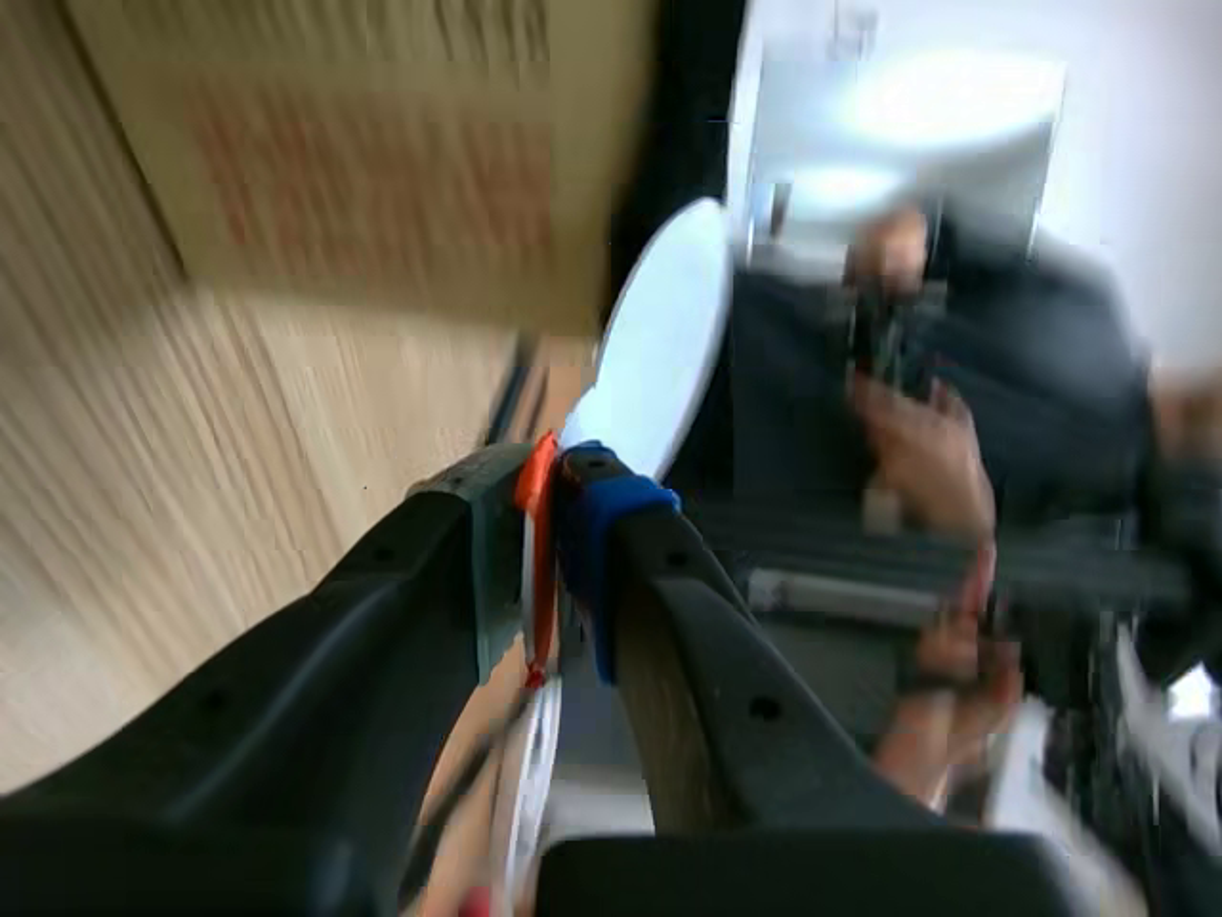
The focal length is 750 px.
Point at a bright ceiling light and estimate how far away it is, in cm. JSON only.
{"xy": [940, 100], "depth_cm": 237.6}
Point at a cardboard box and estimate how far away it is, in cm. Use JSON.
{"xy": [413, 153], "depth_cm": 13.0}
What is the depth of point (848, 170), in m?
2.791
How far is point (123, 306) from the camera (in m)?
0.146
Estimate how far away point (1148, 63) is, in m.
2.120
